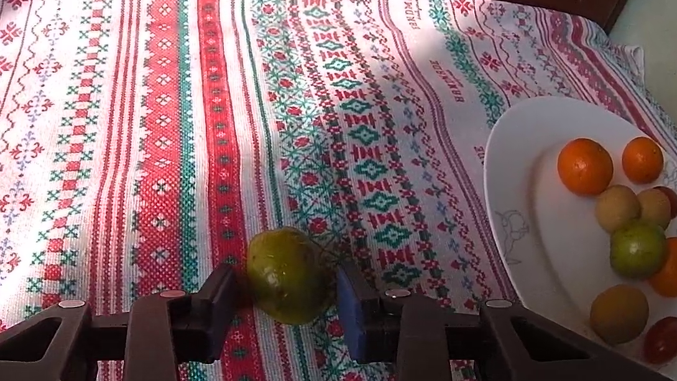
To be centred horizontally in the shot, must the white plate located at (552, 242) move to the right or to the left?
Left
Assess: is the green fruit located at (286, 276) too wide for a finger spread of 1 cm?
Yes
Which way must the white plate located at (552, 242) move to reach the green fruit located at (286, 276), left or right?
Left
